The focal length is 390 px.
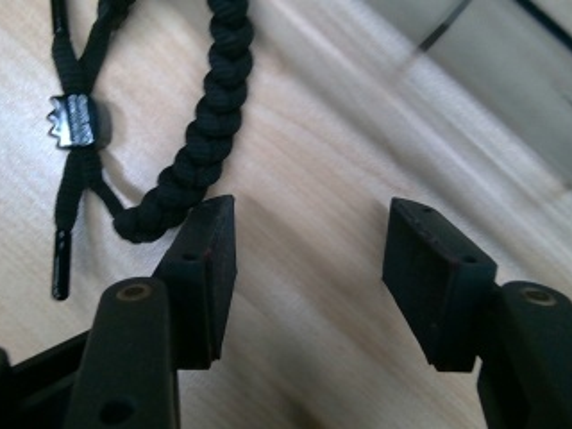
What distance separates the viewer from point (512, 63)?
0.348ft

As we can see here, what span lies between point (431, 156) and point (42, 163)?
0.358 ft

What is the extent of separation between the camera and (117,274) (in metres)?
0.110

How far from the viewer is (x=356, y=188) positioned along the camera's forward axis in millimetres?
109

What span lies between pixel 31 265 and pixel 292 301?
7.5 cm

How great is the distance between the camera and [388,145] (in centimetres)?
10.8

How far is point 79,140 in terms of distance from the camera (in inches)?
4.05

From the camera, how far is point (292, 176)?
10.8 centimetres

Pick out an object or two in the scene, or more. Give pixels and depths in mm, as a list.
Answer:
- small metal clasp (77, 122): 103 mm

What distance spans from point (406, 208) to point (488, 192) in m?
0.038

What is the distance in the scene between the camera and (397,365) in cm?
11.2

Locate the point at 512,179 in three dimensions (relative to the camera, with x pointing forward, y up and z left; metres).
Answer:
(0.109, 0.010, -0.063)

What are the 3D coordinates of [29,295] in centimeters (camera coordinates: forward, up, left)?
(11.0, -2.3, 7.4)

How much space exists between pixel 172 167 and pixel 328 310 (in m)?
0.058

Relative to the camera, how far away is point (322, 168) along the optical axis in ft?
0.355
